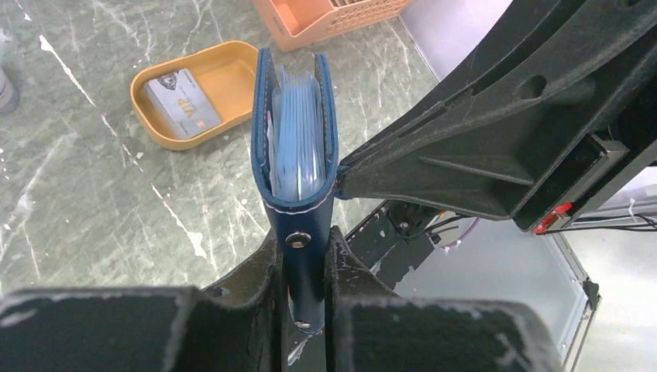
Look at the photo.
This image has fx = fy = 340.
Q1. What distance separates the point at 174,126 from the point at 153,157?
A. 0.048 m B. 0.067 m C. 0.095 m D. 0.135 m
A1. A

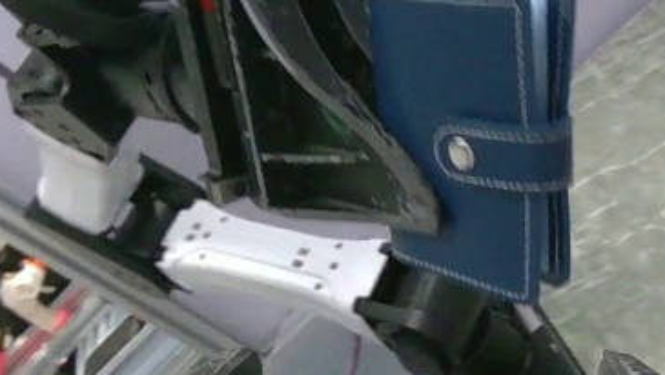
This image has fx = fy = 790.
Q2. What distance separates the point at 48,24 from the point at 203,157?
A. 0.419 m B. 0.241 m
A2. A

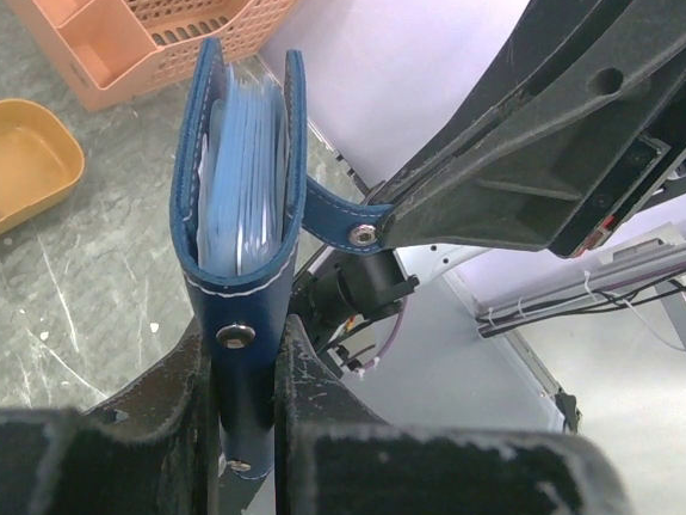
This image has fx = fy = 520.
Q3. What distance separates the point at 477,50 from the point at 414,378?
A. 0.452 m B. 2.068 m C. 0.966 m D. 4.424 m
A3. A

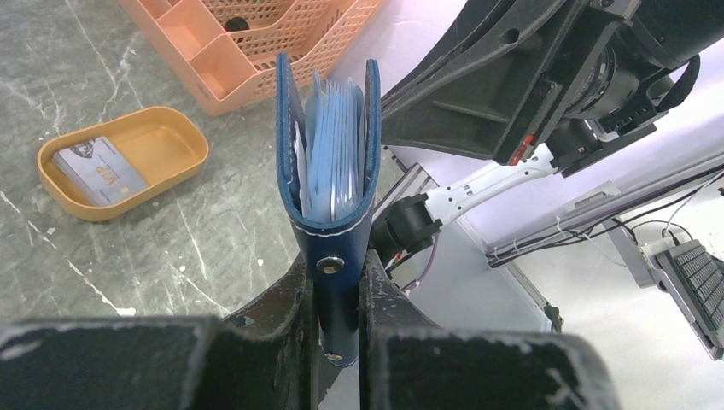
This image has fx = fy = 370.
Q4. What distance separates the point at 126,176 from the point at 698,187?
A. 0.631 m B. 1.245 m C. 0.449 m D. 0.886 m
A4. D

